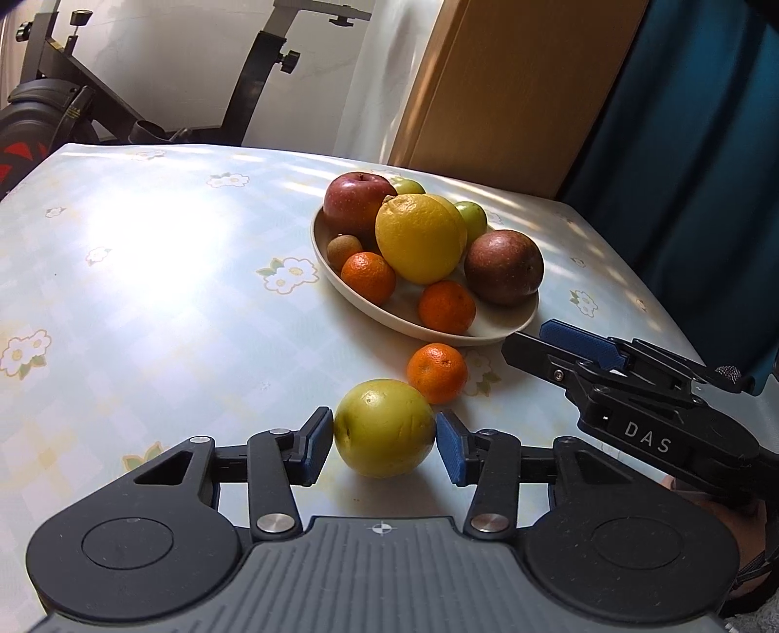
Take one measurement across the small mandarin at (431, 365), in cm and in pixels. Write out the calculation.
Real span ≈ 3.5 cm
Edge pixels: (416, 350), (459, 392)
Span in the image = √((459 − 416)² + (392 − 350)²) = 60 px
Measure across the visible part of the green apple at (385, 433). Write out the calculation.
Real span ≈ 4.2 cm
Edge pixels: (379, 378), (390, 477)
Span in the image = √((390 − 379)² + (477 − 378)²) = 100 px
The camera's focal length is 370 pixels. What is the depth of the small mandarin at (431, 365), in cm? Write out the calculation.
Distance = focal length × real span / span in the image = 370 × 3.5 / 60 = 21.6 cm
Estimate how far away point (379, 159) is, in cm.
64.4
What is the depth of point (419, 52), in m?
0.459
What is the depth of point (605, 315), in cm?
35.9
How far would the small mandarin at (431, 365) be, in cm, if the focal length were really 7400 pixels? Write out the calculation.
Distance = focal length × real span / span in the image = 7400 × 3.5 / 60 = 431.7 cm
